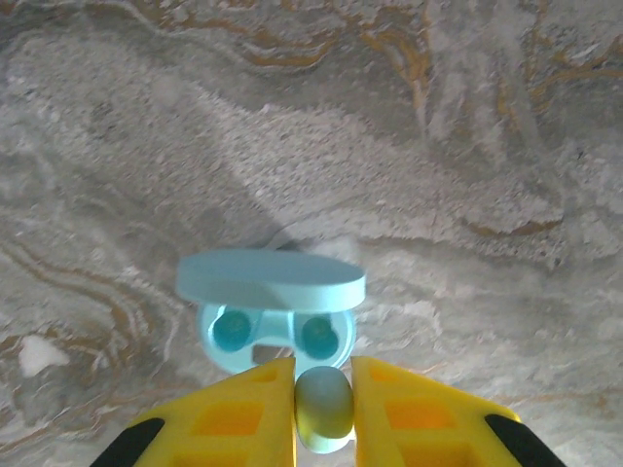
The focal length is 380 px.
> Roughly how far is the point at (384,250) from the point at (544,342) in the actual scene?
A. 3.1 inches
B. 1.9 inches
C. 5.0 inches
A. 3.1 inches
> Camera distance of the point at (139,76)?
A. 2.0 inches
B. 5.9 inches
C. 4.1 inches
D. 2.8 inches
B. 5.9 inches
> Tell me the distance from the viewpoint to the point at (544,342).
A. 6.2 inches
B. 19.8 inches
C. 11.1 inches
A. 6.2 inches
